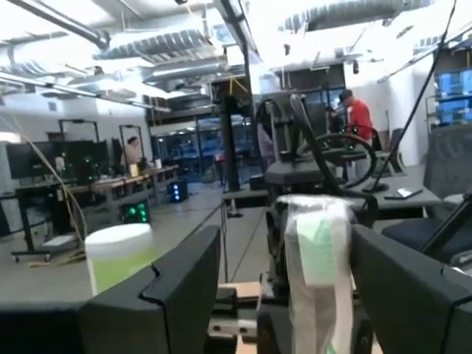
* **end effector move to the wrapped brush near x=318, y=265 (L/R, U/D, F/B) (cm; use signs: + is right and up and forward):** 1.0, -0.3, -1.3
